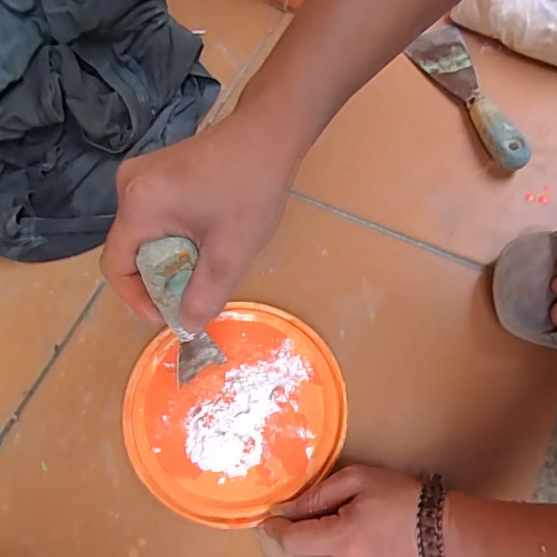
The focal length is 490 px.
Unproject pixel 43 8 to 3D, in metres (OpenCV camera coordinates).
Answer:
(-0.217, -0.248, 0.469)

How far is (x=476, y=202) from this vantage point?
1.550 feet

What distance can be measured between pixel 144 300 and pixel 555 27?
500mm

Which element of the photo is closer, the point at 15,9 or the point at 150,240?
the point at 150,240

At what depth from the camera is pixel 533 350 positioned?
40.5cm

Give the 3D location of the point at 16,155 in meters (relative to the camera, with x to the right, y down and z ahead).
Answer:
(-0.256, -0.119, 0.487)

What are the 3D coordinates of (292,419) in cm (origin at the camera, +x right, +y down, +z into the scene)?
(1.1, 11.5, 38.9)

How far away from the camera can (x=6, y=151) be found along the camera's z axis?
0.484 meters

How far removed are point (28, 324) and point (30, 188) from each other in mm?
134

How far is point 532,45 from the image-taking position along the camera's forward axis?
0.532 metres

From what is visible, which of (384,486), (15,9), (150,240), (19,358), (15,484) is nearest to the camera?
(150,240)

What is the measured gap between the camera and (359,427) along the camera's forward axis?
14.83 inches

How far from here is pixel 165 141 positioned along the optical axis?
50.8 cm

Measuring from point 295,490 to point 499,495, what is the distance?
15.5 centimetres

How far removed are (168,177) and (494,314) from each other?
313mm

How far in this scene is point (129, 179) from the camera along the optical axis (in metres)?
0.234

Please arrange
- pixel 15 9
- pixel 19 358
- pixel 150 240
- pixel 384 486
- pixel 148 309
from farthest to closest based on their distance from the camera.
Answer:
1. pixel 15 9
2. pixel 19 358
3. pixel 384 486
4. pixel 148 309
5. pixel 150 240

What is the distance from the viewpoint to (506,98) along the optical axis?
52.2 centimetres

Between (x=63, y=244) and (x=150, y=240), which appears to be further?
(x=63, y=244)

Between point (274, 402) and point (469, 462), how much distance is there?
157 millimetres

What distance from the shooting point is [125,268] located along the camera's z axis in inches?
9.51

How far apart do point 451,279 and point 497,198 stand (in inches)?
4.03
